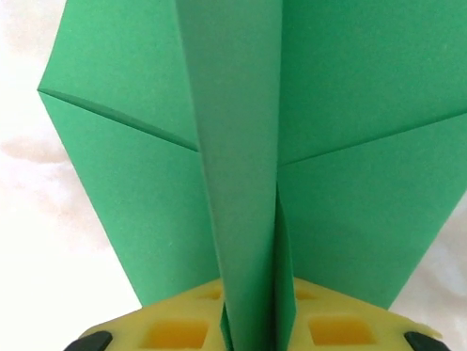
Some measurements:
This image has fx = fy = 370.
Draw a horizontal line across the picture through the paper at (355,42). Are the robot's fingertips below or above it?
Below

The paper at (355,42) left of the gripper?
No

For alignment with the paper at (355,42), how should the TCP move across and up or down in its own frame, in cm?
Right 2.0cm, up 6.0cm

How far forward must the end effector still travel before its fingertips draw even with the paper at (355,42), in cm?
Around 0.9cm

